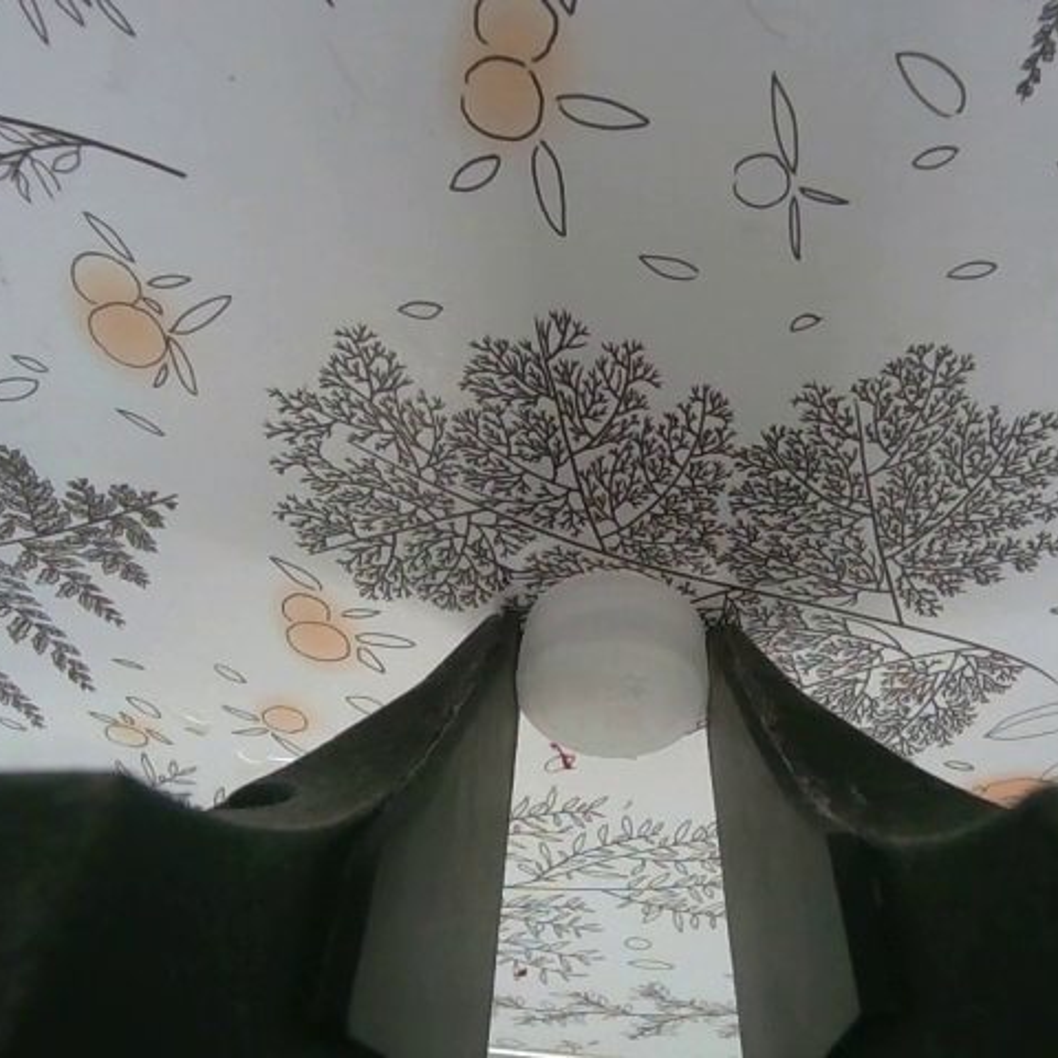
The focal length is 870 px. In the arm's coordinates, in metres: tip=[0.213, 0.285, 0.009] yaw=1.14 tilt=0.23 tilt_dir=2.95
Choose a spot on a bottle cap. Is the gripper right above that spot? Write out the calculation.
Bottle cap: pixel (613, 668)
Where the gripper would land: (613, 637)
Offset right in the image: about 0.002 m
Offset up in the image: about 0.006 m, ignoring height (the point only appears below the landing spot because of the viewpoint)
Image right, in the arm's axes = (cos(yaw), sin(yaw)) = (cos(1.14), sin(1.14)) = (0.418, 0.909)
Image up, in the arm's axes = (-sin(yaw), cos(yaw)) = (-0.909, 0.418)
Move = offset right * image right + offset up * image up = 0.002 * (0.418, 0.909) + 0.006 * (-0.909, 0.418) = (-0.005, 0.004) m
Target = tip + move = (0.213, 0.285) + (-0.005, 0.004) = (0.208, 0.289) m
Length of the move = sqrt((-0.005)^2 + 0.004^2) = 0.006 m
Lined up (within 0.02 m)? 0.006 < 0.02, so yes
